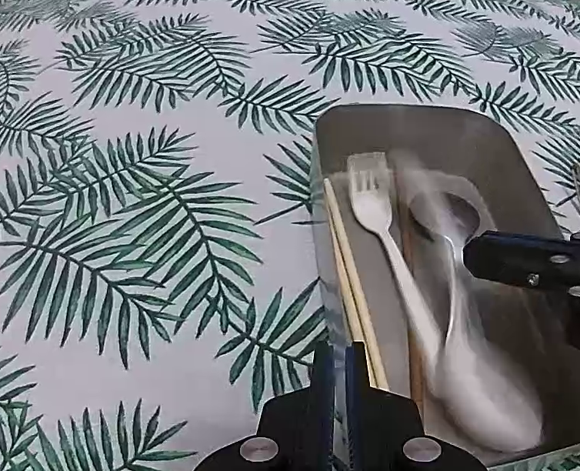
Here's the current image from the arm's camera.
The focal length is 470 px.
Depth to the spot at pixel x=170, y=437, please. 20.2cm
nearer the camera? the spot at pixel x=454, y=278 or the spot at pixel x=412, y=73 the spot at pixel x=454, y=278
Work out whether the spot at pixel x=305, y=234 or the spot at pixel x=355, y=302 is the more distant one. the spot at pixel x=305, y=234
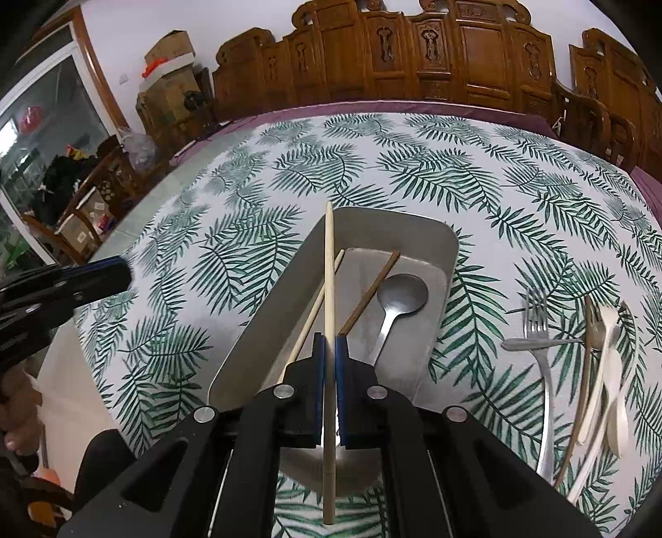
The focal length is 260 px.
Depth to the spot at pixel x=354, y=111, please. 92.7cm
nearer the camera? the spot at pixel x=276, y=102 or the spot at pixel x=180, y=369 the spot at pixel x=180, y=369
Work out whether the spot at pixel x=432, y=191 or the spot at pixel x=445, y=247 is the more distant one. the spot at pixel x=432, y=191
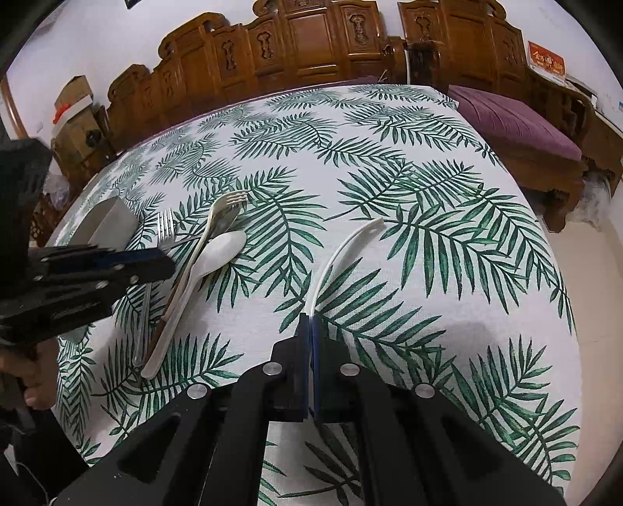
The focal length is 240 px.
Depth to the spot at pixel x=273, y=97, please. 52.6cm
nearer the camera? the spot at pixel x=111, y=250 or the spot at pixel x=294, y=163 the spot at pixel x=111, y=250
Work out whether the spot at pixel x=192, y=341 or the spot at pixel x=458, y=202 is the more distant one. the spot at pixel x=458, y=202
